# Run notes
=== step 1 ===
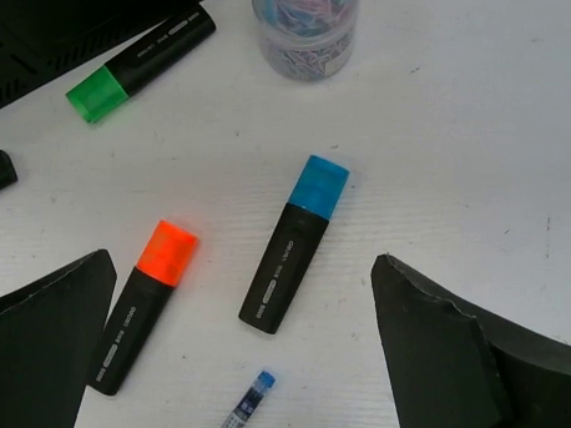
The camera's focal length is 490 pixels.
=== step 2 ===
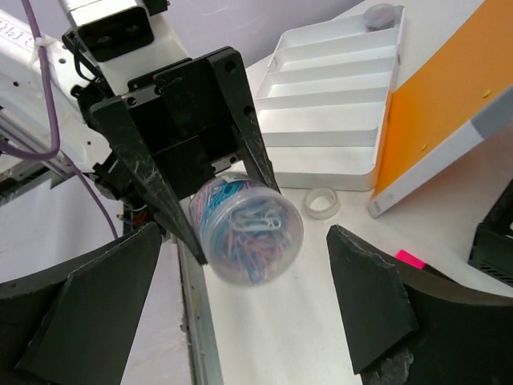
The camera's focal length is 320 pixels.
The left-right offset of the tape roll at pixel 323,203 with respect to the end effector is 4.2 in to the right.
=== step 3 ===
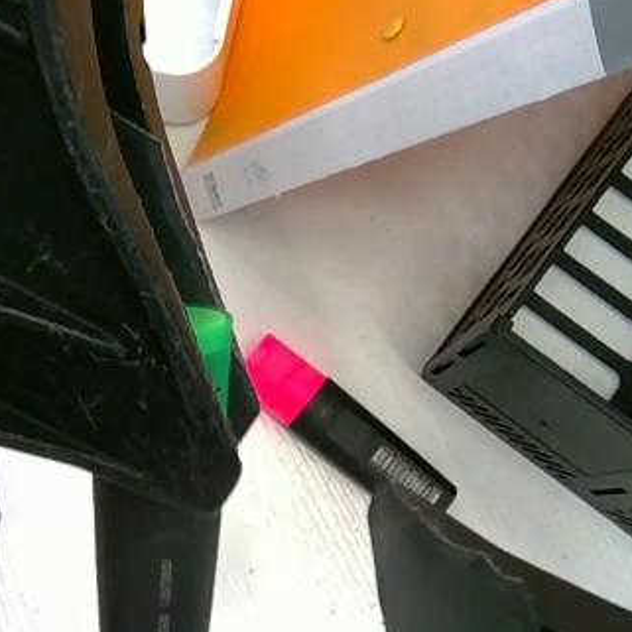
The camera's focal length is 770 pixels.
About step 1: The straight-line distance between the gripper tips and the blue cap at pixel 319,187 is 5.6 in.
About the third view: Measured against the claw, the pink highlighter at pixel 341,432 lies right.
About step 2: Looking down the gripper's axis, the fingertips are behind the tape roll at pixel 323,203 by 8.5 in.
